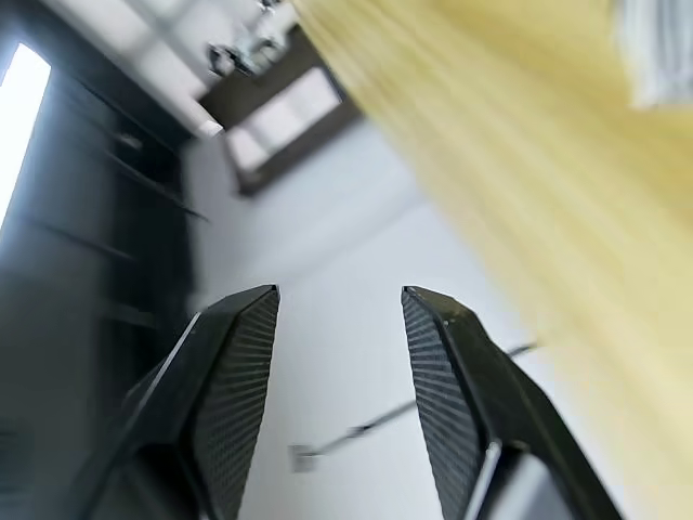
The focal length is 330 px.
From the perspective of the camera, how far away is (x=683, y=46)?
139 millimetres

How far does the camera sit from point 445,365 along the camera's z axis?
0.205ft

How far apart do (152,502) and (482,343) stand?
6.2cm

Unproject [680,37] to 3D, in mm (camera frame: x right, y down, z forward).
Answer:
(146, -106, 138)

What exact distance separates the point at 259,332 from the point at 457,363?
0.05 meters

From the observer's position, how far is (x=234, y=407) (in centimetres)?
6.5

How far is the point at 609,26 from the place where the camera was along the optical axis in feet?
0.55

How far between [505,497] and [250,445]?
0.169 ft

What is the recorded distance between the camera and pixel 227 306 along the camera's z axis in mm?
74

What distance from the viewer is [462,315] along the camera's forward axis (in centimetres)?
7.2

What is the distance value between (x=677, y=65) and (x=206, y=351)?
0.744 ft

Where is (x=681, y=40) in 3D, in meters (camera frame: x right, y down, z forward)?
(0.147, -0.105, 0.138)

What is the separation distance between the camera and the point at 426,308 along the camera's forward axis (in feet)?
0.25

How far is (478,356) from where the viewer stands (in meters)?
0.06

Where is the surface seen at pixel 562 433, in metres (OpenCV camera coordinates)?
(0.035, 0.025, 0.053)

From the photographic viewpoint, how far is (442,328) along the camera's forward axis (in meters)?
0.07

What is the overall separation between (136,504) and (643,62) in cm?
25.3
